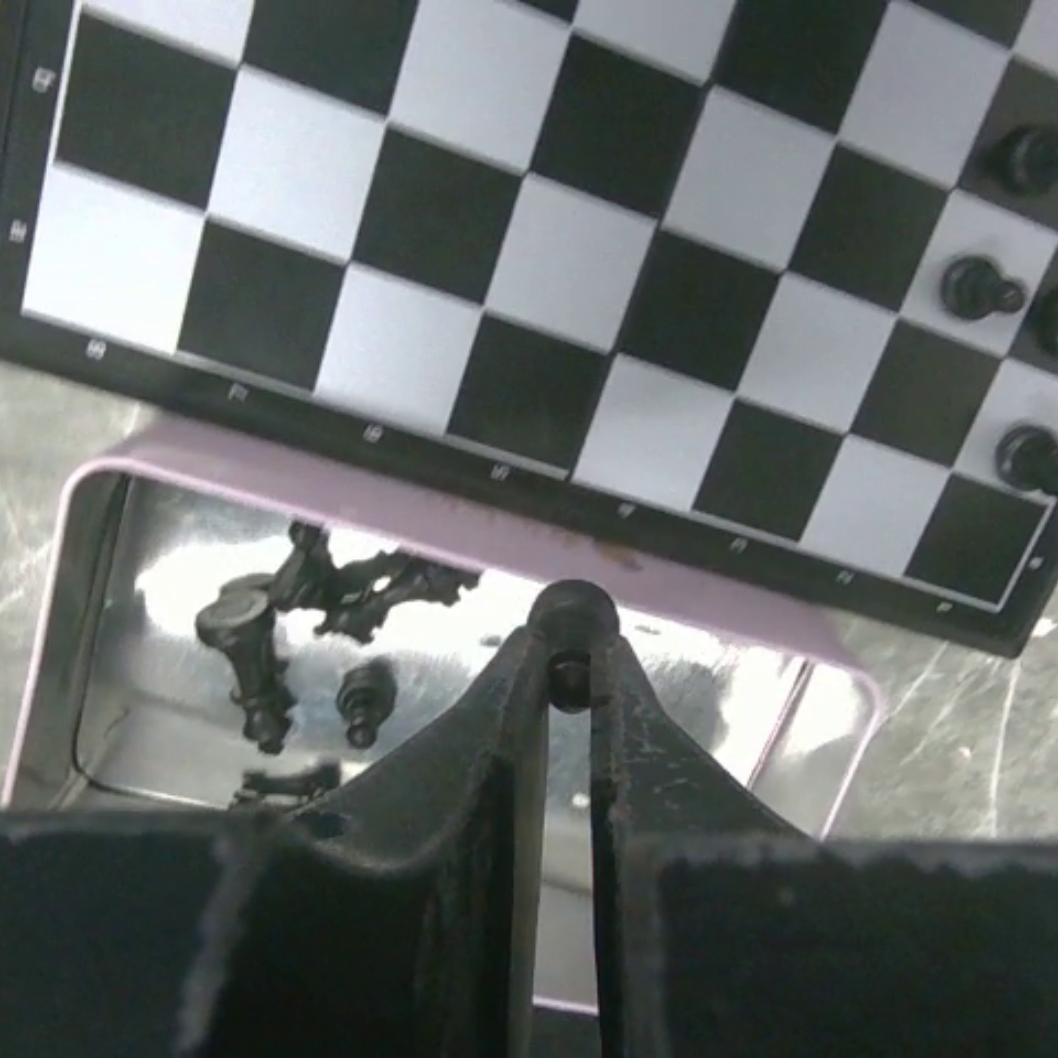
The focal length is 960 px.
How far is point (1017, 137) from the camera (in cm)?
22.4
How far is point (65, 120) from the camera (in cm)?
19.7
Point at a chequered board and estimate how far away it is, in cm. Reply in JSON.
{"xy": [560, 232], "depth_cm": 21.8}
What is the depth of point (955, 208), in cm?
22.7
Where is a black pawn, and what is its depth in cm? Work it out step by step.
Location: (977, 292)
Endpoints: (942, 288), (1023, 288)
Size in the image = 1023 − 942 = 81 px
Real size ≈ 1.9 cm
Distance = focal length × real size ÷ size in the image = 960 × 1.9 ÷ 81 = 22.5 cm
